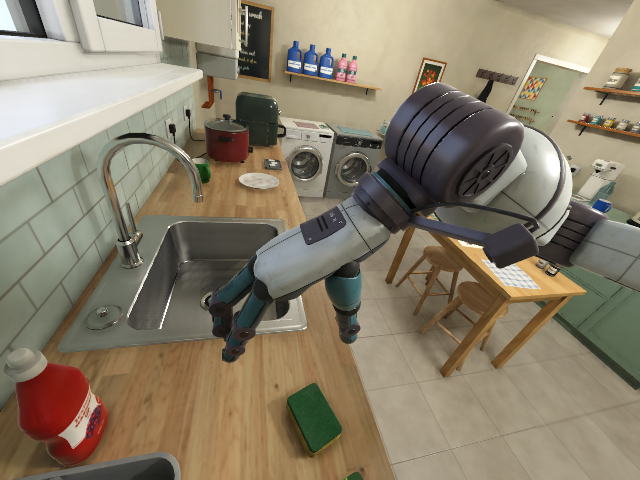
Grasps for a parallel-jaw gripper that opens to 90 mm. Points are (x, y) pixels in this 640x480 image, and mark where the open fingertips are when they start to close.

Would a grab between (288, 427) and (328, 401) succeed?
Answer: Yes

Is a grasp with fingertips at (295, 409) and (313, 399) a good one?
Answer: No

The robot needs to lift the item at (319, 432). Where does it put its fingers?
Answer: [[283, 418], [322, 391]]

